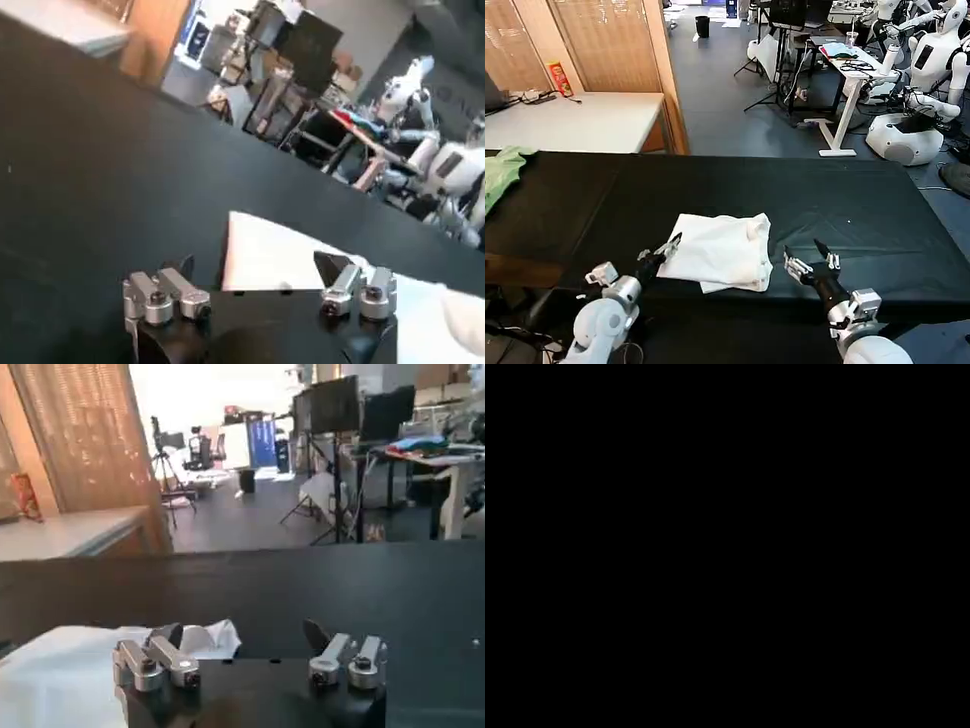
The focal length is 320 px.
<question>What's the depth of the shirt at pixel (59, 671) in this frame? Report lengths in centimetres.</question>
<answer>Roughly 37 cm.</answer>
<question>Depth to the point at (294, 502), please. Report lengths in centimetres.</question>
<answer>Roughly 440 cm.</answer>
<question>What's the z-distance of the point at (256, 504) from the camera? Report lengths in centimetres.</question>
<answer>Roughly 458 cm.</answer>
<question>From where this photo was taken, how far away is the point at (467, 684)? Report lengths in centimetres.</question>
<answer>Roughly 32 cm.</answer>
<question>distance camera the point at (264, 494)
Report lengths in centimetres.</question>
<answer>Roughly 514 cm.</answer>
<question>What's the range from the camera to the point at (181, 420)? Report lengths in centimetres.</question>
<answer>Roughly 660 cm.</answer>
